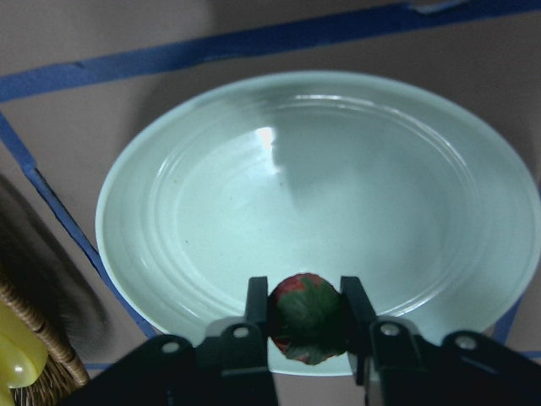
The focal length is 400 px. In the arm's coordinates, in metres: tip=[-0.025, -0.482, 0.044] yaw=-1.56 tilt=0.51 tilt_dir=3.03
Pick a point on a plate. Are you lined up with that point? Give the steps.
Plate: at (333, 175)
Going straight down, the gripper lands at: (307, 224)
Error right in the picture: about 0.010 m
Error up in the picture: about 0.030 m
Picture right, in the arm's axes = (cos(yaw), sin(yaw)) = (cos(-1.56), sin(-1.56)) = (0.011, -1.000)
Picture up, in the arm's axes = (-sin(yaw), cos(yaw)) = (1.000, 0.011)
Move = error right * picture right + error up * picture up = 0.010 * (0.011, -1.000) + 0.030 * (1.000, 0.011) = (0.030, -0.010) m
New position = tip + move = (-0.025, -0.482) + (0.030, -0.010) = (0.005, -0.492) m
Distance to move = sqrt(0.030^2 + (-0.010)^2) = 0.032 m
Lined up (within 0.02 m)? 0.032 >= 0.02, so no
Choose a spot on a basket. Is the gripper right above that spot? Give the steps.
Basket: at (47, 386)
Going straight down, the gripper lands at: (307, 224)
Error right in the picture: about -0.195 m
Error up in the picture: about -0.165 m
Picture right, in the arm's axes = (cos(yaw), sin(yaw)) = (cos(-1.56), sin(-1.56)) = (0.011, -1.000)
Picture up, in the arm's axes = (-sin(yaw), cos(yaw)) = (1.000, 0.011)
Move = error right * picture right + error up * picture up = -0.195 * (0.011, -1.000) + (-0.165) * (1.000, 0.011) = (-0.167, 0.193) m
New position = tip + move = (-0.025, -0.482) + (-0.167, 0.193) = (-0.192, -0.289) m
Distance to move = sqrt((-0.167)^2 + 0.193^2) = 0.255 m
Lined up (within 0.02 m)? 0.255 >= 0.02, so no
